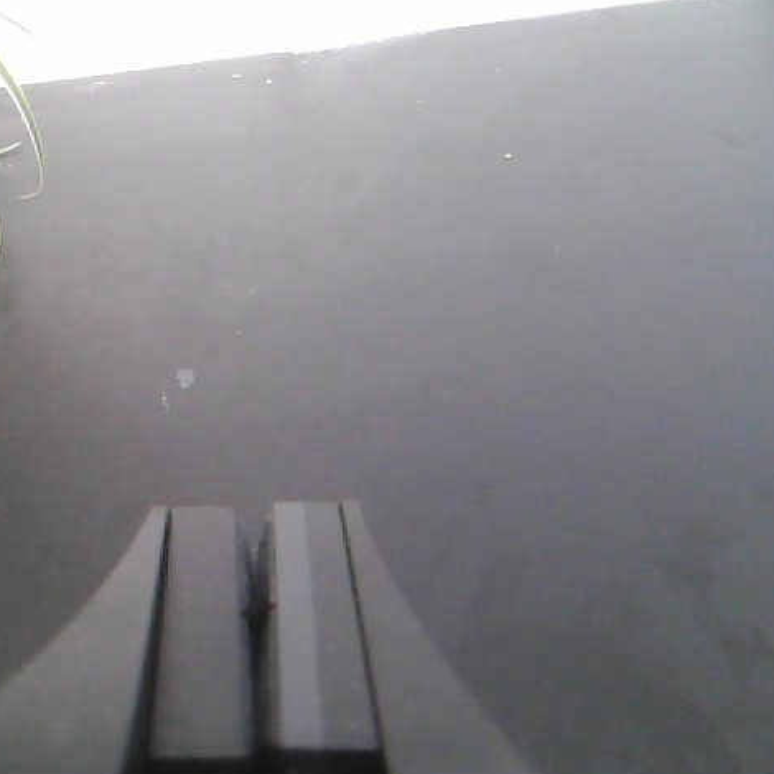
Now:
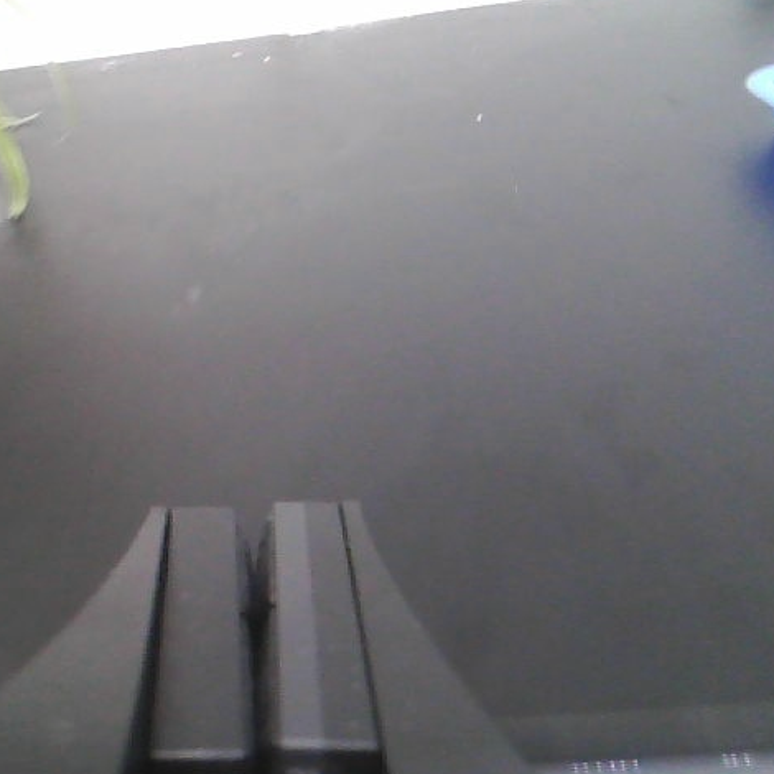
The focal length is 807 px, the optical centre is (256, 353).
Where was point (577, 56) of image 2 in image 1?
[610, 83]
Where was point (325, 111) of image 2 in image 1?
[333, 144]
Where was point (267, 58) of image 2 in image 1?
[269, 80]
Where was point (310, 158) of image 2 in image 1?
[318, 202]
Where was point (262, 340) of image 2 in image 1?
[269, 438]
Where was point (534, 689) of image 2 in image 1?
out of view
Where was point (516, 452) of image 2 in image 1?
[588, 611]
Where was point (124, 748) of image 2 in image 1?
on the gripper
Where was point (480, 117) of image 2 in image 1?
[508, 156]
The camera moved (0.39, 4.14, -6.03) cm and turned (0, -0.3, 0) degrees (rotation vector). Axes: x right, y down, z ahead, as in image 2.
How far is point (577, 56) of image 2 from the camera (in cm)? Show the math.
Match in image 1: (610, 83)
Lens distortion: small
Without the rotation = (610, 83) rotated by (0, 0.3, 0) degrees = (615, 82)
Disparity in x = 615 - 577 = 38 px
Pixels from centre = 615 - 256 = 359 px
Depth = (focal length * move right - pixels from centre * move ahead) / disparity = (807 * 0.39 - 359 * (-6.03)) / 38 = (314.73 - (-2164.77)) / 38 = 2479.5 / 38 = 65.2 cm
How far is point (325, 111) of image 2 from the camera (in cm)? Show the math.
Match in image 1: (333, 144)
Lens distortion: small
Without the rotation = (333, 144) rotated by (0, 0.3, 0) degrees = (337, 144)
Disparity in y = 144 - 111 = 33 px
Pixels from centre = 144 - 353 = -209 px
Depth = (focal length * move down - pixels from centre * move ahead) / disparity = (807 * 4.14 - (-209) * (-6.03)) / 33 = (3340.98 - 1260.27) / 33 = 2080.71 / 33 = 63.1 cm
